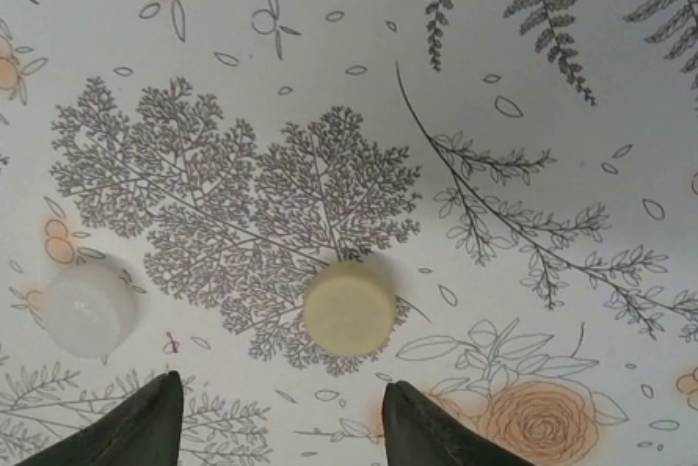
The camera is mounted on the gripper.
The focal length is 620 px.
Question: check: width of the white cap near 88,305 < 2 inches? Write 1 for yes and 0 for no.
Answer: 1

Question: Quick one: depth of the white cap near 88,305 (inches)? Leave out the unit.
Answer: 8.6

